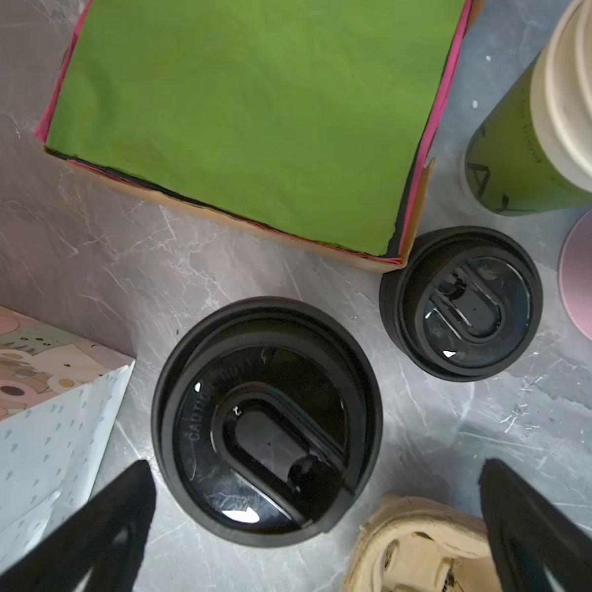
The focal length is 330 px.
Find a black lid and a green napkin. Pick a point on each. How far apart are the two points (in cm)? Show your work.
Black lid: at (461, 303), depth ≈ 18.7 cm
Green napkin: at (260, 105), depth ≈ 19.7 cm
Gap across the image ≈ 15.8 cm
Depth gap = 19.7 - 18.7 = 1.0 cm
Total distance = sqrt(gap across the image^2 + depth gap^2) = sqrt(15.8^2 + 1.0^2) = 15.8 cm
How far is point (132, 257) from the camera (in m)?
0.238
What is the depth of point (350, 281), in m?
0.241
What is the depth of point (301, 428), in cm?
11.9
